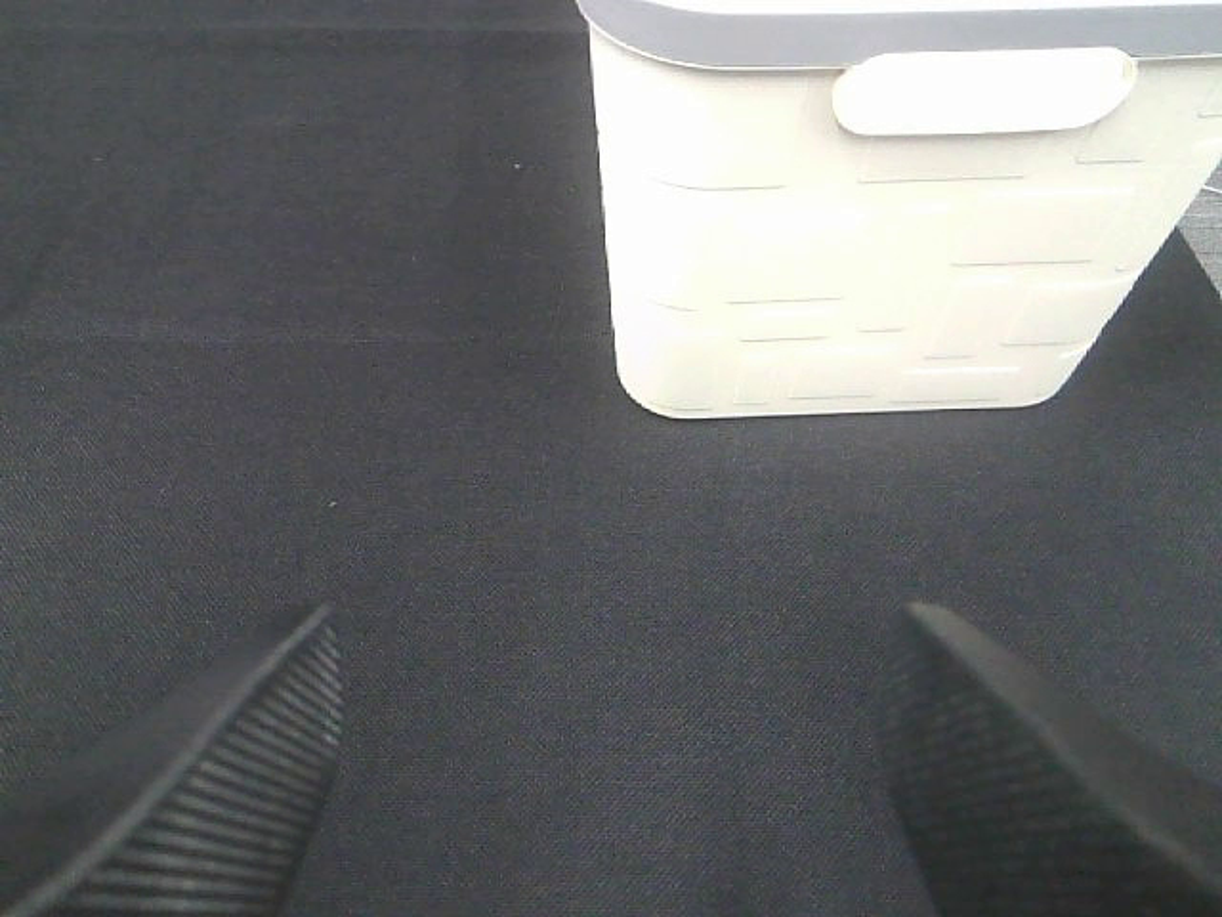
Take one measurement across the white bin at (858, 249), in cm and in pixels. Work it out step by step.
Real size: about 19.7 cm
Edges: (604, 209), (1186, 209)
Size in pixels = 1186 - 604 = 582 px
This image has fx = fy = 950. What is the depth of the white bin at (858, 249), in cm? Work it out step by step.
Depth = focal length * real size / size in pixels = 950 * 19.7 / 582 = 32.2 cm
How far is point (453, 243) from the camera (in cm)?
49.6
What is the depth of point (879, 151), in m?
0.297
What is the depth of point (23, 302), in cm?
46.8
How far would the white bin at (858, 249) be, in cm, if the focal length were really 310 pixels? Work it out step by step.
Depth = focal length * real size / size in pixels = 310 * 19.7 / 582 = 10.5 cm
